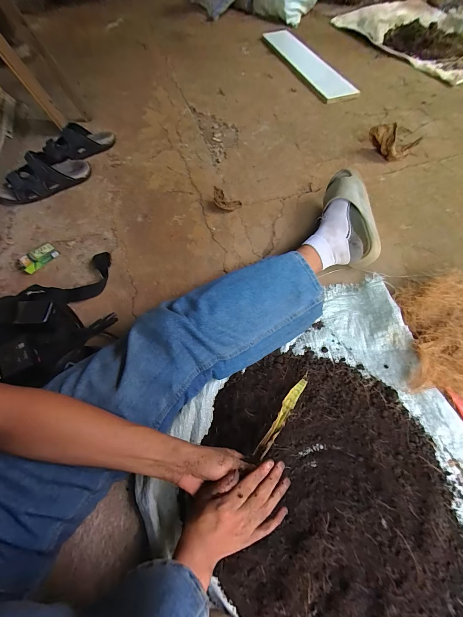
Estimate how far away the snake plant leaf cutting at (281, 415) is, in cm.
43.4
